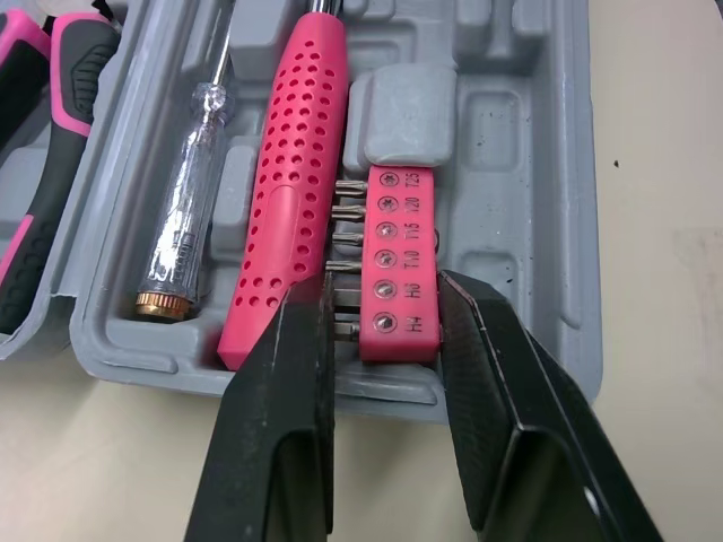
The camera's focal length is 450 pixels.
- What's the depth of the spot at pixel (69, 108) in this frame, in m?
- 0.128 meters.
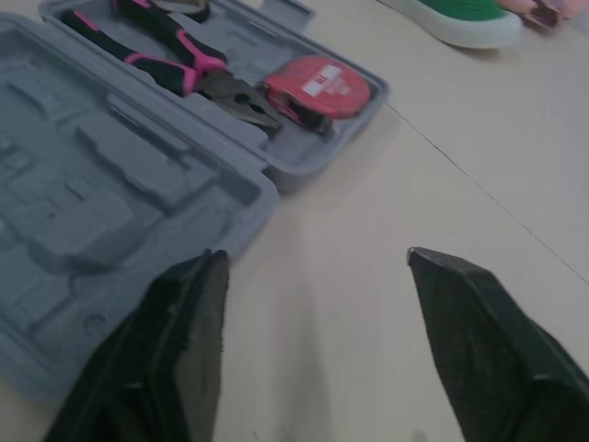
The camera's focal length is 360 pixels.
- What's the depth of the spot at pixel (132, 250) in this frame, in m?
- 0.145 meters.
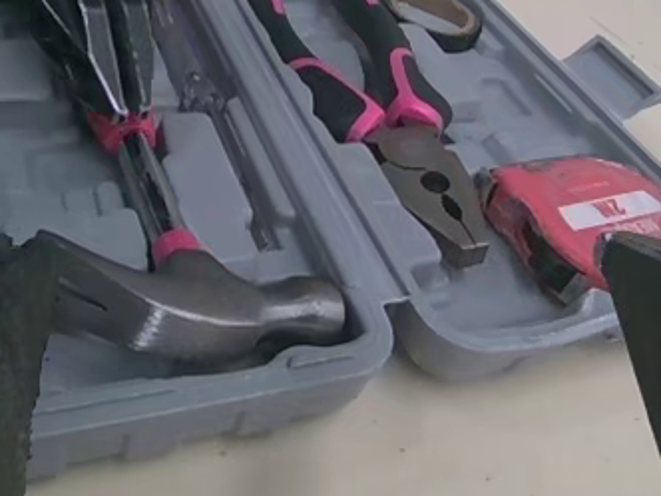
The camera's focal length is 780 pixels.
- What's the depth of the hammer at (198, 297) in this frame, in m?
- 0.175 meters.
